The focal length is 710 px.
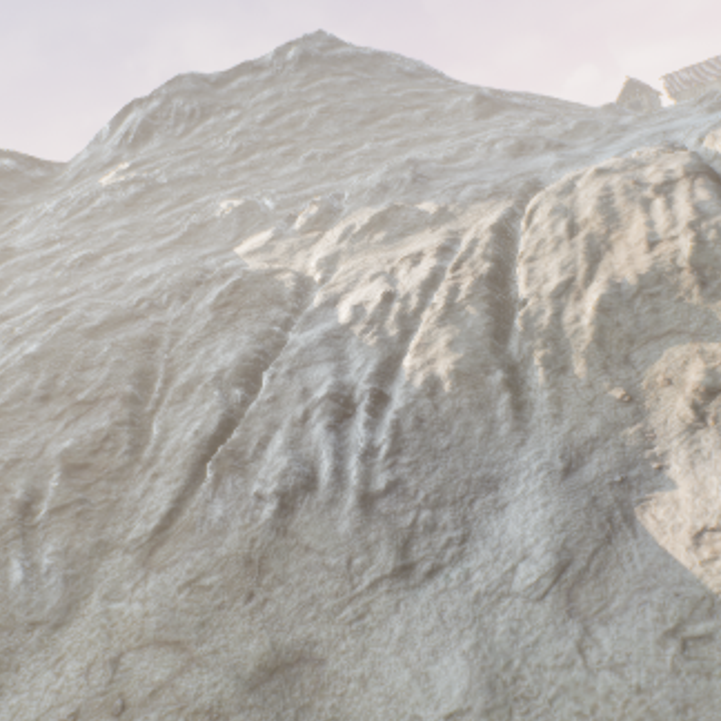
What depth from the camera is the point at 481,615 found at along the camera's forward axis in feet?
59.9

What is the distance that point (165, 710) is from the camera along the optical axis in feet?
56.7

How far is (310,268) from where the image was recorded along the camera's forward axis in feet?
142

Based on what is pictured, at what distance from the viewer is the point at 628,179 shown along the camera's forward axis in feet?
115

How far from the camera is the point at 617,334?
1021 inches

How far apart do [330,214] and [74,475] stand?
100 ft

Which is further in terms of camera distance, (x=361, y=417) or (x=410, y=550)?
(x=361, y=417)

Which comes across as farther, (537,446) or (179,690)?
(537,446)

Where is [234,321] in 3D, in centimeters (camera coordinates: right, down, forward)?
(-679, -213, 3713)

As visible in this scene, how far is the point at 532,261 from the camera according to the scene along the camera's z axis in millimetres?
32300

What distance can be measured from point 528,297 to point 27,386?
963 inches

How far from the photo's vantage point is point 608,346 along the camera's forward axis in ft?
84.4

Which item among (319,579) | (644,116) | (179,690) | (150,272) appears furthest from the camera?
(644,116)

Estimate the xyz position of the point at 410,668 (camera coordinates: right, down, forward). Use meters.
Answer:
(1.09, 7.27, 17.40)

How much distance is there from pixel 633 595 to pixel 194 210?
55.4 meters

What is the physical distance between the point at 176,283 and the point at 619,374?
2947 centimetres

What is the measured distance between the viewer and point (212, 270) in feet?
155

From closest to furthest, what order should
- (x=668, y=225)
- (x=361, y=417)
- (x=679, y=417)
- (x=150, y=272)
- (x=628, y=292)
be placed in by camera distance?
1. (x=679, y=417)
2. (x=361, y=417)
3. (x=628, y=292)
4. (x=668, y=225)
5. (x=150, y=272)

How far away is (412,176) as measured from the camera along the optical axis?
52.8 meters

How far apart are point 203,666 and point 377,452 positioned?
902 centimetres

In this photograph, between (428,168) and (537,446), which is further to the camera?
(428,168)

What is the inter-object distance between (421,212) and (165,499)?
2764 cm

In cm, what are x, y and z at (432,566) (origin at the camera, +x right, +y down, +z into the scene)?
(188, 563, 2018)
